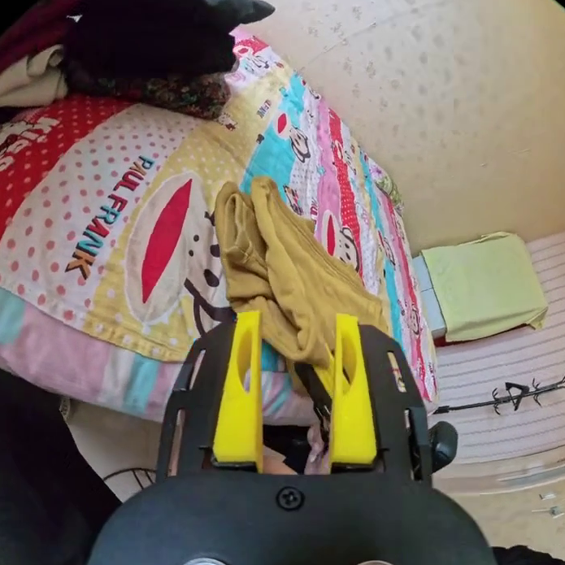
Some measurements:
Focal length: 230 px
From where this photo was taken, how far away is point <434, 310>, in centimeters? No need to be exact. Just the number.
208
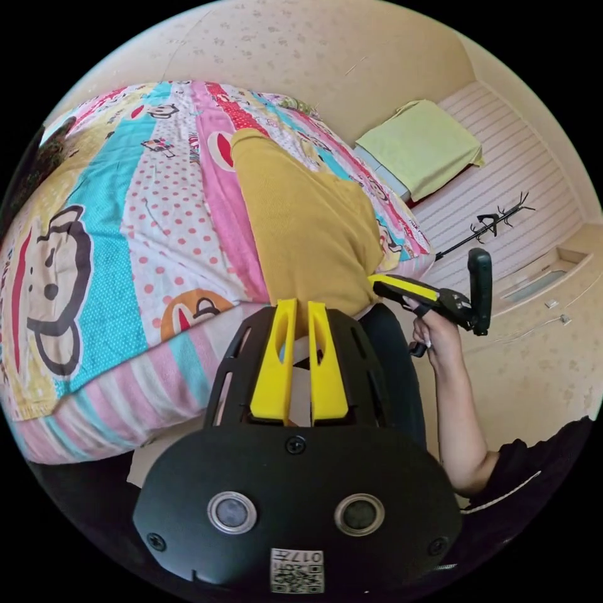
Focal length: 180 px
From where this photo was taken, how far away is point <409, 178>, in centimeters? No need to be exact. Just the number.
147
